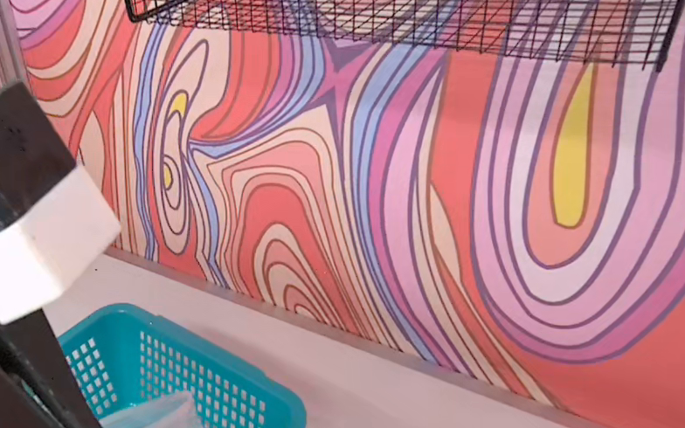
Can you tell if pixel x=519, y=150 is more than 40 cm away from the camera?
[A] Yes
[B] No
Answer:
[A] Yes
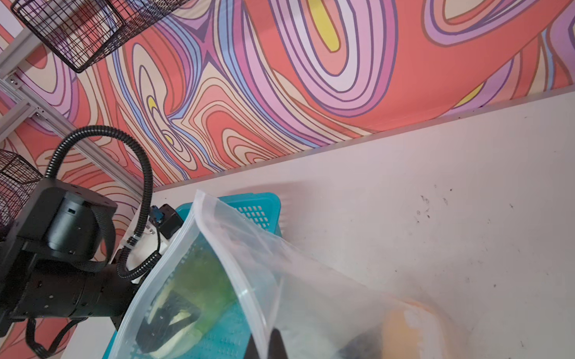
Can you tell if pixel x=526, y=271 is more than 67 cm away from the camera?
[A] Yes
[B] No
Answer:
[B] No
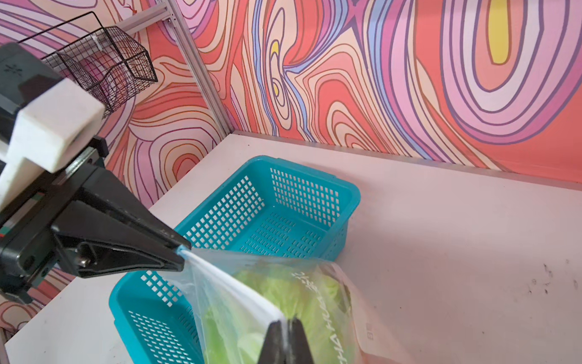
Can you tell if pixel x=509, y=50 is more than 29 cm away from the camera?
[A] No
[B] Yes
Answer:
[B] Yes
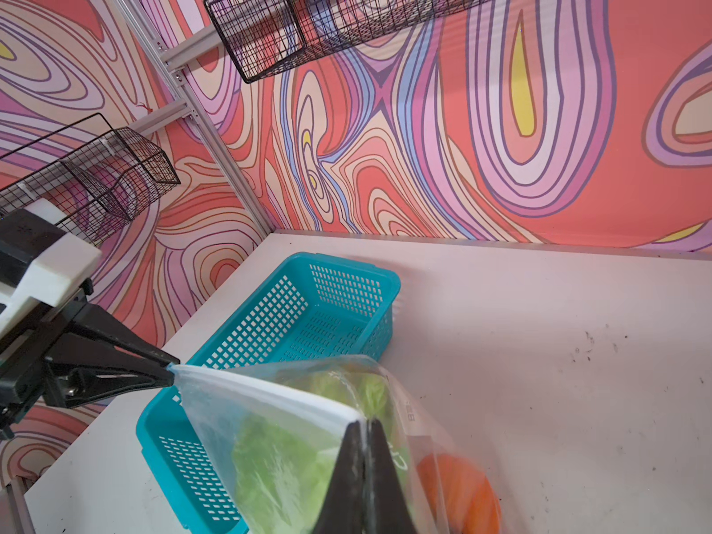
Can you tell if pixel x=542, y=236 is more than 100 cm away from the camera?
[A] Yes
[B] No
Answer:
[B] No
